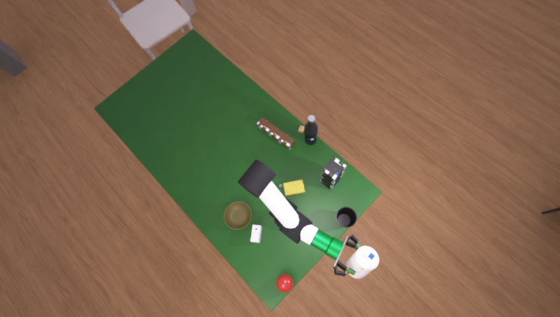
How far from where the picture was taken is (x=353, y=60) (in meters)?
2.711

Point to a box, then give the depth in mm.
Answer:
(276, 133), 1509 mm

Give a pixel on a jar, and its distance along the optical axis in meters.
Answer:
(362, 262), 0.957 meters

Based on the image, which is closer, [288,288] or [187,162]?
[288,288]

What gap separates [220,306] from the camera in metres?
2.151

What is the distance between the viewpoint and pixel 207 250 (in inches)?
89.81

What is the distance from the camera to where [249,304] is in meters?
2.142

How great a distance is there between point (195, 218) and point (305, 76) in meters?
1.705

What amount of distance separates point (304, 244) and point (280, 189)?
26.9 cm

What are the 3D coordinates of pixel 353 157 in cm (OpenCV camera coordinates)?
(57.0, -0.8, 242.5)

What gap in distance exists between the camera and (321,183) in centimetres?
144.9

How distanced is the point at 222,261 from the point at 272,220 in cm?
102.5

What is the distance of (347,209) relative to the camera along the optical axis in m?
1.339

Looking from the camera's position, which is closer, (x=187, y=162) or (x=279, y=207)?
(x=279, y=207)

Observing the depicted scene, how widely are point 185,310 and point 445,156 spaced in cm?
219.1

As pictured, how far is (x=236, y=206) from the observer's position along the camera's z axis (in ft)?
4.703

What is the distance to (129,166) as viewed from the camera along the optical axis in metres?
2.549

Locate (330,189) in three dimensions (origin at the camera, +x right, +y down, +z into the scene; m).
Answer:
(0.229, 0.139, 1.420)

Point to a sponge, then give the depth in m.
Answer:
[294, 187], 1.420 m

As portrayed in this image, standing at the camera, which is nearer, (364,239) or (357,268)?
(357,268)
